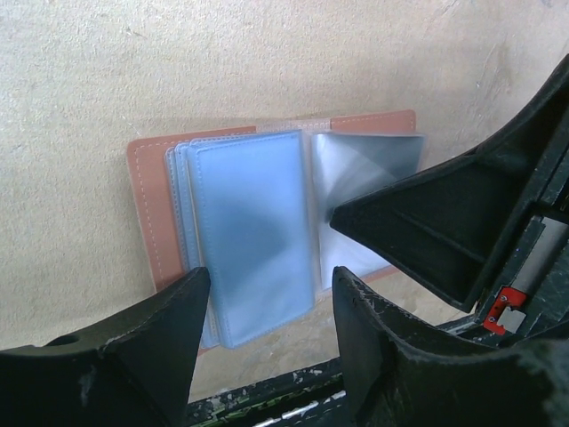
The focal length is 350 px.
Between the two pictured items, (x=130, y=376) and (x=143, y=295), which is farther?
(x=143, y=295)

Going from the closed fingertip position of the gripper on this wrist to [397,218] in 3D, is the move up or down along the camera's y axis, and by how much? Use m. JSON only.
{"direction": "up", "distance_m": 0.024}

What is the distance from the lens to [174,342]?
9.9cm

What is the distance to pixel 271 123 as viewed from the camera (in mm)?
172

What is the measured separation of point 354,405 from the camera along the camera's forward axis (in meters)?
0.103

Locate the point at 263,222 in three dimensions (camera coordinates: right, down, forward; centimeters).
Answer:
(-1.2, 0.3, 16.0)

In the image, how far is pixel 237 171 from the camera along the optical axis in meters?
0.148

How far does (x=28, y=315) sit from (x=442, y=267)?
18.0 centimetres

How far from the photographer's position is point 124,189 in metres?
0.150

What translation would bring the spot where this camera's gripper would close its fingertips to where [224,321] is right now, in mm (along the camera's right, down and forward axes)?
(-22, 24, 11)

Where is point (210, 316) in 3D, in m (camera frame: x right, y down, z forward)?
(-0.037, 0.046, 0.161)

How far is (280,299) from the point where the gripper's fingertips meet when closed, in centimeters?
3.0

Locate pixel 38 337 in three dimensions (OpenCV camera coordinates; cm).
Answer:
(-10.9, 5.3, 14.9)

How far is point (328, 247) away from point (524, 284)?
0.318ft

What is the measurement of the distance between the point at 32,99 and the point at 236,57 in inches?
3.27

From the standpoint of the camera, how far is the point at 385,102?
7.82 inches

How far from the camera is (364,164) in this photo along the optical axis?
0.192 m

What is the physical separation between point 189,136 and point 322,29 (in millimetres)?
86

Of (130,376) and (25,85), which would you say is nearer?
(130,376)

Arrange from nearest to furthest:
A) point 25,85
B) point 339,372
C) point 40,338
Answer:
point 25,85 → point 40,338 → point 339,372

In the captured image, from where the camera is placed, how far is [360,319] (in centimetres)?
9.5

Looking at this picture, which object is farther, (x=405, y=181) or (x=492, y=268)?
(x=405, y=181)

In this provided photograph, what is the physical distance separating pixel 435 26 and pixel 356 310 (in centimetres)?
18.5

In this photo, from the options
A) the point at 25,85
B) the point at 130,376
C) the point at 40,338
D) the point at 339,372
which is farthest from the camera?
the point at 339,372

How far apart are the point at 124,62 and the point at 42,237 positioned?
0.079m

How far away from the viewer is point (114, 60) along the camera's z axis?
5.41 inches

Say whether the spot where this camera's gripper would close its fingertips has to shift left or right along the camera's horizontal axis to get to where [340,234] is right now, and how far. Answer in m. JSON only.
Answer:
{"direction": "right", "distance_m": 0.037}
